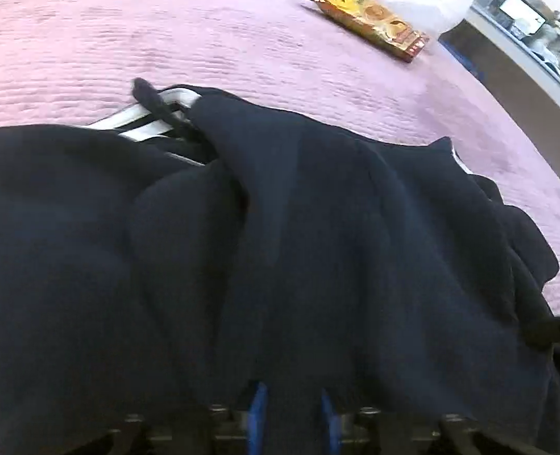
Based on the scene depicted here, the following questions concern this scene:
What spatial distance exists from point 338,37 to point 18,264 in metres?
0.599

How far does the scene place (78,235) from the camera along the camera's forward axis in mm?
174

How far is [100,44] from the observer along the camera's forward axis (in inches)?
12.66

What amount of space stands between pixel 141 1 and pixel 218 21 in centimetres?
11.0

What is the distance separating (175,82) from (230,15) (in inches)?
9.52

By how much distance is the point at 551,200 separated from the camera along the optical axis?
59.9 centimetres

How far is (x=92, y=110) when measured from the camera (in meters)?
0.255

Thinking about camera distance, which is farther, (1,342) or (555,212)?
(555,212)

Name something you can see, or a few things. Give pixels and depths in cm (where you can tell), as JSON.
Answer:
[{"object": "pink bedspread", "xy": [36, 35], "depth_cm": 30.2}, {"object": "dark navy garment", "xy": [271, 241]}, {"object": "yellow snack packet", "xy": [369, 18], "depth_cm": 62.7}]

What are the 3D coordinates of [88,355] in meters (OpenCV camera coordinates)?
(-0.083, 0.051, 0.145)

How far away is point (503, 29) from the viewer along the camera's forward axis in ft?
4.594

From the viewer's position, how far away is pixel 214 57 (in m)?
0.377

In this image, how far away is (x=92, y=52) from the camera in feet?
1.010

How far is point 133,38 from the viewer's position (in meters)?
0.350

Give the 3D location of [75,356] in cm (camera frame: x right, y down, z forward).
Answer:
(-8.9, 5.1, 14.3)

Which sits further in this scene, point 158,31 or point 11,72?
point 158,31

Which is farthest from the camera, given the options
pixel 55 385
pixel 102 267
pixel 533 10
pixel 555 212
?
pixel 533 10

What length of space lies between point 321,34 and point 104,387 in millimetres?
587
